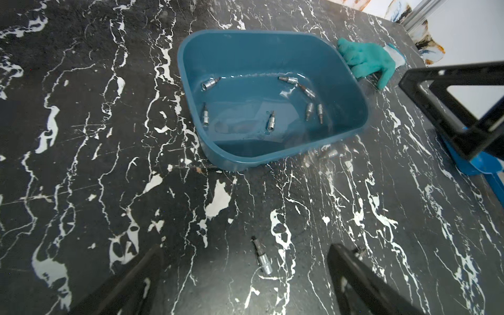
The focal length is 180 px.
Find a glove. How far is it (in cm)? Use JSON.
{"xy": [368, 58], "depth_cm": 39.6}
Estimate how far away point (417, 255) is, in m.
0.262
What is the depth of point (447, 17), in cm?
52.9
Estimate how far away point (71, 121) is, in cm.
19.3
